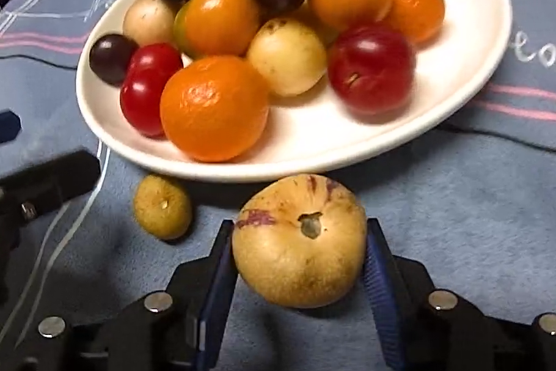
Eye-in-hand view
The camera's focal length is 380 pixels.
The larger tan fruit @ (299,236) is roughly 4 cm across.
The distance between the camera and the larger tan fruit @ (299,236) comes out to 10 cm.
